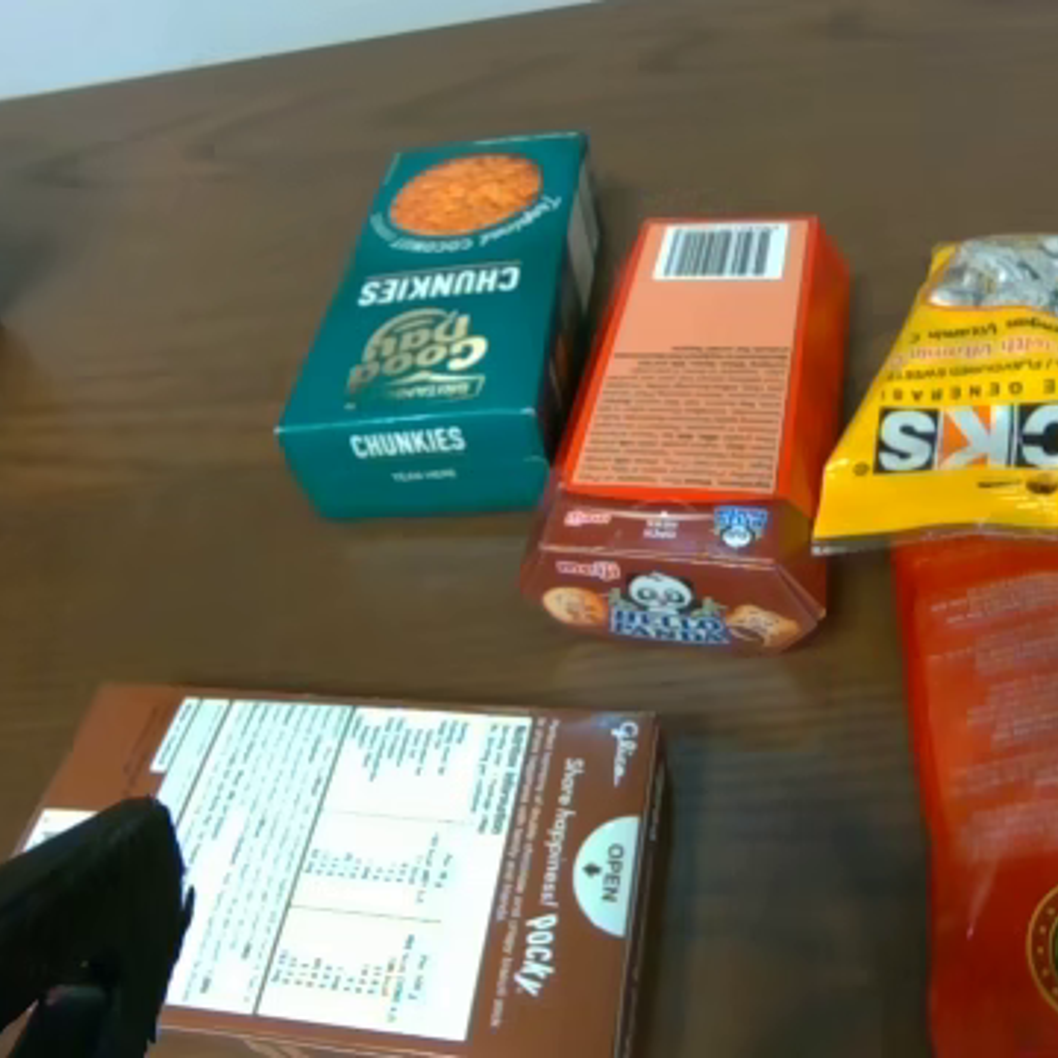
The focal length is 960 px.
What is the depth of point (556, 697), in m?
0.256
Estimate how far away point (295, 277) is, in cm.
40.3
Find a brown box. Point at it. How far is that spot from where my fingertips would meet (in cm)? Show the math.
Where the fingertips would meet: at (627, 875), depth ≈ 9.5 cm
Brown box: at (674, 559), depth ≈ 23.2 cm
Forward = object depth − fingertip depth = 23.2 − 9.5 = 13.7 cm
Right of the fingertips ≈ 1.1 cm
Down from the fingertips ≈ -2.6 cm
Distance = √(forward² + right² + down²) = √(13.7² + 1.1² + (-2.6)²) = 14.0 cm
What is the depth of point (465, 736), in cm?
22.5
